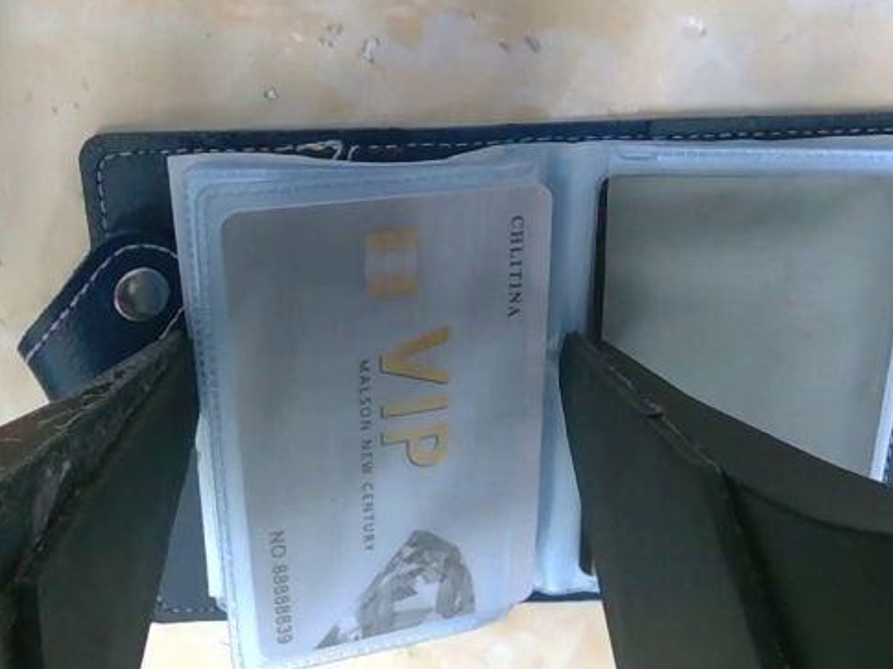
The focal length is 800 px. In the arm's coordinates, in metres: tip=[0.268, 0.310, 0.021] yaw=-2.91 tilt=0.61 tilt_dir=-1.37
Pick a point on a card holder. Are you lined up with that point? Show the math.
Card holder: at (360, 148)
Going straight down, the gripper lands at: (383, 345)
Error right in the picture ≈ -0.004 m
Error up in the picture ≈ 0.036 m
Picture right, in the arm's axes = (cos(yaw), sin(yaw)) = (cos(-2.91), sin(-2.91)) = (-0.973, -0.230)
Picture up, in the arm's axes = (-sin(yaw), cos(yaw)) = (0.230, -0.973)
Move = error right × picture right + error up × picture up = -0.004 × (-0.973, -0.230) + 0.036 × (0.230, -0.973) = (0.012, -0.034) m
New position = tip + move = (0.268, 0.310) + (0.012, -0.034) = (0.280, 0.276) m
Distance to move = √(0.012² + (-0.034)²) = 0.036 m
Lined up (within 0.02 m)? 0.036 ≥ 0.02, so no
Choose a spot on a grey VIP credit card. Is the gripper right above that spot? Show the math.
Grey VIP credit card: at (379, 415)
Going straight down, the gripper lands at: (383, 345)
Error right in the picture ≈ -0.001 m
Error up in the picture ≈ -0.011 m
Picture right, in the arm's axes = (cos(yaw), sin(yaw)) = (cos(-2.91), sin(-2.91)) = (-0.973, -0.230)
Picture up, in the arm's axes = (-sin(yaw), cos(yaw)) = (0.230, -0.973)
Move = error right × picture right + error up × picture up = -0.001 × (-0.973, -0.230) + (-0.011) × (0.230, -0.973) = (-0.002, 0.011) m
New position = tip + move = (0.268, 0.310) + (-0.002, 0.011) = (0.266, 0.321) m
Distance to move = √((-0.002)² + 0.011²) = 0.011 m
Lined up (within 0.02 m)? 0.011 < 0.02, so yes
